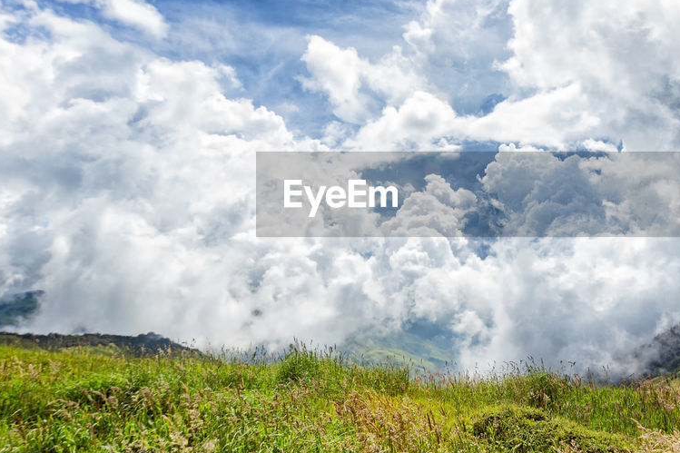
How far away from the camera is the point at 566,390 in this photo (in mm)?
12193

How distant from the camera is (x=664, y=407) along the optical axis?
409 inches

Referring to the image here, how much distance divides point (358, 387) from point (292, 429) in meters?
7.13

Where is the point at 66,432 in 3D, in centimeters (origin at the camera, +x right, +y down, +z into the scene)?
(-345, 272, 741)

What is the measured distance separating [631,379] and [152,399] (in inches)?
457

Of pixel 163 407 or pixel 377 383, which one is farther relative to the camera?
pixel 377 383

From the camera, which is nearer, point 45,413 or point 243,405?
point 243,405

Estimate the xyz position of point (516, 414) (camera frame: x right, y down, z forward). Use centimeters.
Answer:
(327, 342, 842)

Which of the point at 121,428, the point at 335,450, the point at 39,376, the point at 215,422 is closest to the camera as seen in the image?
the point at 335,450

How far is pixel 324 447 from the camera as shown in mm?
5368

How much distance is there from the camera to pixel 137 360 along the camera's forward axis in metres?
13.9

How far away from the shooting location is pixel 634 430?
9.37m

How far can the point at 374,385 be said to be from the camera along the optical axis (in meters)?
13.7

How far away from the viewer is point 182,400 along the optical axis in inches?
301

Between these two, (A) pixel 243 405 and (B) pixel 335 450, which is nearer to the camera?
(B) pixel 335 450

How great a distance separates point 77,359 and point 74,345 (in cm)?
520

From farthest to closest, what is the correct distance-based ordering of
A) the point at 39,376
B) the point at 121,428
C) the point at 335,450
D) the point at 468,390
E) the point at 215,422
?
the point at 468,390 → the point at 39,376 → the point at 121,428 → the point at 215,422 → the point at 335,450

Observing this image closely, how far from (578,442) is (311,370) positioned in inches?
306

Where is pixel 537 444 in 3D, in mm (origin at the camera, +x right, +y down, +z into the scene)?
(3217, 3476, 7353)

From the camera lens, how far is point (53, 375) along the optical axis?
35.1 ft

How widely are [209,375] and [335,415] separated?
5487 mm

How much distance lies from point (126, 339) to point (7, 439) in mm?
11886

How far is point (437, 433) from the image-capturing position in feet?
22.3
